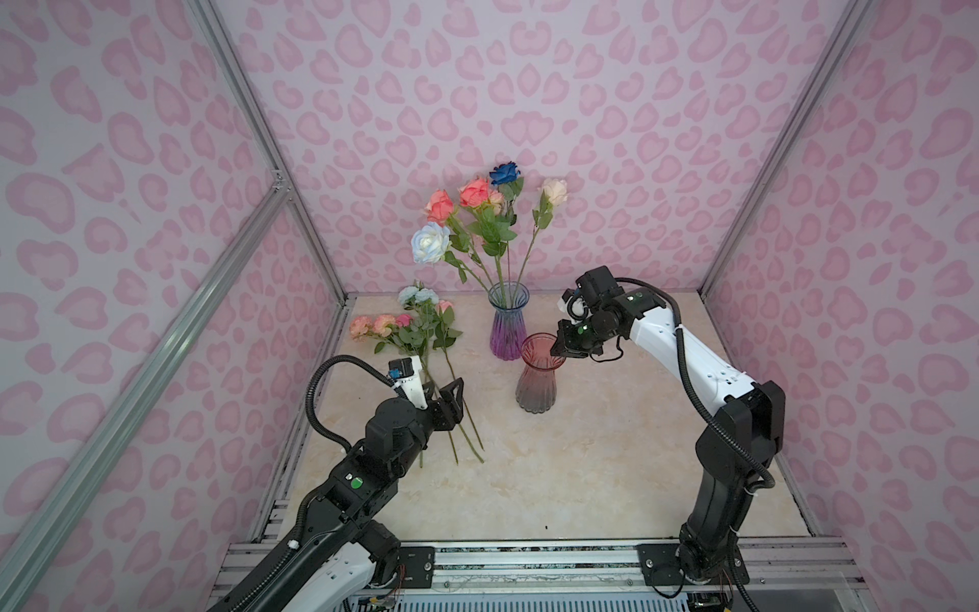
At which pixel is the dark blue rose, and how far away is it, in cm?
(507, 176), 87.0 cm
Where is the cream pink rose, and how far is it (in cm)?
(554, 191), 86.8 cm
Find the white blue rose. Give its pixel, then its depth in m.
(429, 243), 0.704 m
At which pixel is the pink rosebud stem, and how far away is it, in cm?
(446, 336), 110.6 cm
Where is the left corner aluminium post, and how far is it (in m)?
(246, 90), 0.790 m
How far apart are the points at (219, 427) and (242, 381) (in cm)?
10.8
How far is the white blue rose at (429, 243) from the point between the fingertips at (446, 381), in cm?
26.5
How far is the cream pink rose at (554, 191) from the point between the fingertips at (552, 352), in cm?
36.6
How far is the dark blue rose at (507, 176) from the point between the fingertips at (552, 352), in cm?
41.4
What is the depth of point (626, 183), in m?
0.990
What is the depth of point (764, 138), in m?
0.896
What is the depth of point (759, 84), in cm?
81.4
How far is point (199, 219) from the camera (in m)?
0.714
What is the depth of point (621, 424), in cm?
94.9
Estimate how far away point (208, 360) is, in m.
0.736
